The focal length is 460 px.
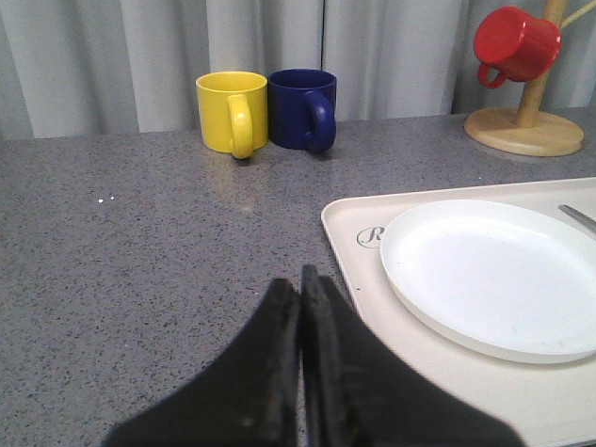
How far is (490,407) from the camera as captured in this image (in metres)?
0.282

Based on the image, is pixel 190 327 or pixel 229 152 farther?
pixel 229 152

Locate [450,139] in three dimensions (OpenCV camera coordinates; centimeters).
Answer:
(20.5, -11.3, 61.8)

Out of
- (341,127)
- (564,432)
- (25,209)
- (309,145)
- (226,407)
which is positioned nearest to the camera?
(226,407)

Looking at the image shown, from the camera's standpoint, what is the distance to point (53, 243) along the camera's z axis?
422 mm

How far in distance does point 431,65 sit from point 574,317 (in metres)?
0.426

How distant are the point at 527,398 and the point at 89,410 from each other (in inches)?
10.35

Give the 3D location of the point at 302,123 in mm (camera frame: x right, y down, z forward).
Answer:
(6, -124, 566)

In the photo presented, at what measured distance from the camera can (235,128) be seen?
0.521 meters

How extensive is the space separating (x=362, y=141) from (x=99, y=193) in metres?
0.330

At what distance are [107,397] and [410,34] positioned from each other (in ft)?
1.843

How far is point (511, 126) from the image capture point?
0.626 meters

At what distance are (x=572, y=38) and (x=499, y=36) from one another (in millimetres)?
242

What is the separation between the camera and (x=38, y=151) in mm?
588

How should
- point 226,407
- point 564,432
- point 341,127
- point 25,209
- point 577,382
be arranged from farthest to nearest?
point 341,127 > point 25,209 > point 577,382 > point 564,432 > point 226,407

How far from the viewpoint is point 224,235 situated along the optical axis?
43.1cm

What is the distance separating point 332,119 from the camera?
1.749ft

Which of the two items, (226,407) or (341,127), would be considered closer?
(226,407)

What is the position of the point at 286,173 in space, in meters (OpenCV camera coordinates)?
(-0.013, -0.058, 0.536)

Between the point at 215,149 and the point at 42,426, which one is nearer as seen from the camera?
the point at 42,426

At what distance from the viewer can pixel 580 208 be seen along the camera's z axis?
0.466m

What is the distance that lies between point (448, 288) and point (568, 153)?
0.334m

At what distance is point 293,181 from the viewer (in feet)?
1.709
